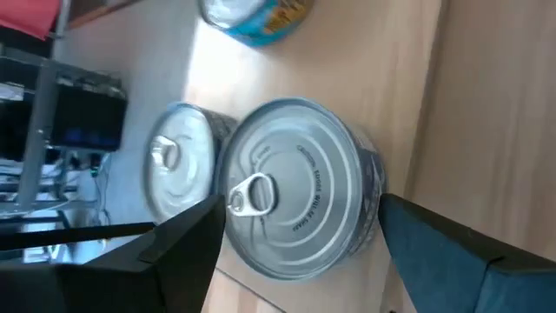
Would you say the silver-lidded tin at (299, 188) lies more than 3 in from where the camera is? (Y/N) Y.
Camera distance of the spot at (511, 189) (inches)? Its depth is about 5.5 in.
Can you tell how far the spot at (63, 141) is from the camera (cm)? The depth is 214.3 cm.
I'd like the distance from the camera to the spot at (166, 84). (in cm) Close to 204.1 cm.
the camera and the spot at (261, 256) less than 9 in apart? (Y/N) Y.
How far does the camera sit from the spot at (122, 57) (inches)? 101.3 in.
